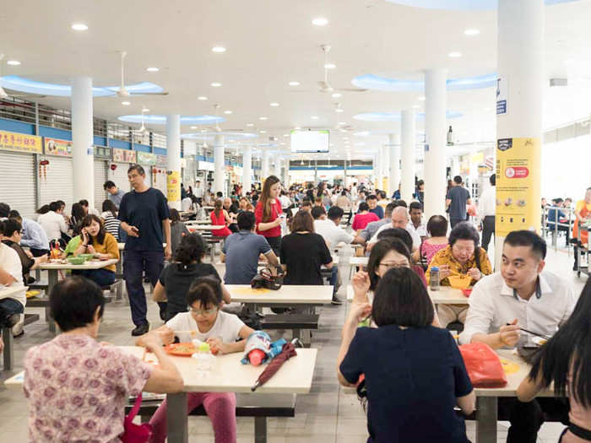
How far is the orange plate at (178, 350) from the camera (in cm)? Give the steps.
Edges: (164, 348), (195, 348)
Actual size ≈ 16.9 cm
Size in pixels = 195 − 164 = 31 px
Focal length ≈ 590 px
Distance = focal length × actual size / size in pixels = 590 × 16.9 / 31 = 321.6 cm
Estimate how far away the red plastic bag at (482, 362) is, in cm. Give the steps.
Edges: (475, 342), (491, 387)
Actual size ≈ 22.4 cm
Size in pixels = √((491 − 475)² + (387 − 342)²) = 48 px
Distance = focal length × actual size / size in pixels = 590 × 22.4 / 48 = 275.3 cm
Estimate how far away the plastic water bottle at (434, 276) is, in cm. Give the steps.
Edges: (434, 266), (435, 289)
Actual size ≈ 19.7 cm
Size in pixels = √((435 − 434)² + (289 − 266)²) = 23 px
Distance = focal length × actual size / size in pixels = 590 × 19.7 / 23 = 505.3 cm
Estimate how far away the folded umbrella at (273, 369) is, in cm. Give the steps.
Edges: (251, 388), (295, 348)
Actual size ≈ 30.6 cm
Size in pixels = √((295 − 251)² + (388 − 348)²) = 59 px
Distance = focal length × actual size / size in pixels = 590 × 30.6 / 59 = 306.0 cm
